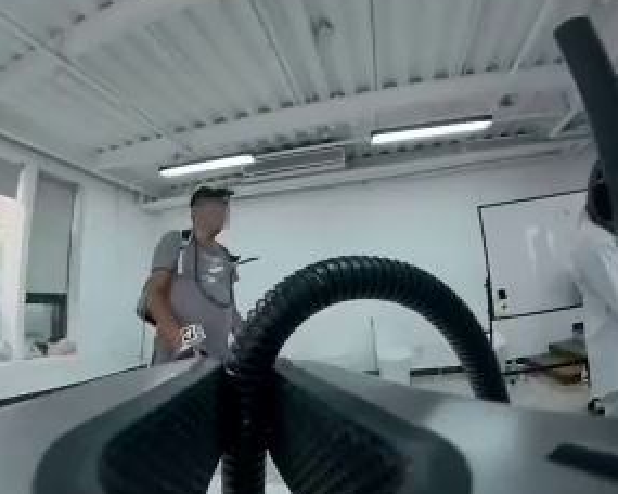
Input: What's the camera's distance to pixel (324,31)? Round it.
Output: Approximately 198 cm.
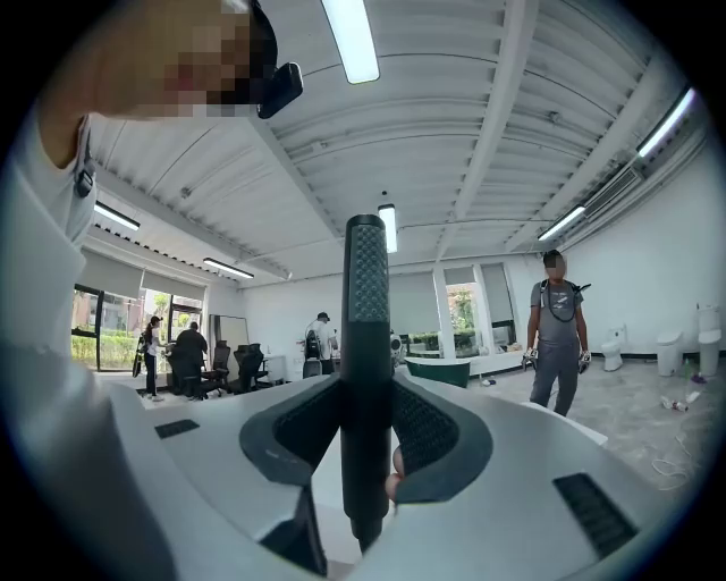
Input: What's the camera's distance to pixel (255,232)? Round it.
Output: Approximately 246 cm.
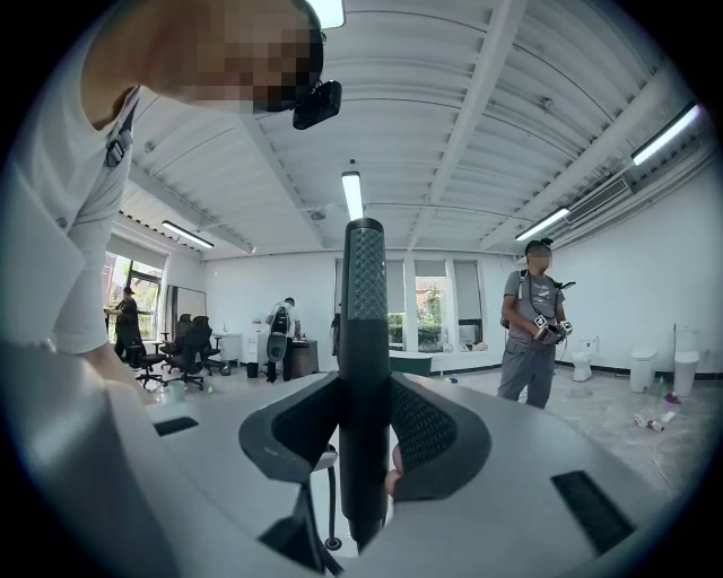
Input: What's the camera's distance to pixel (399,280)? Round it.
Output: Approximately 380 cm.
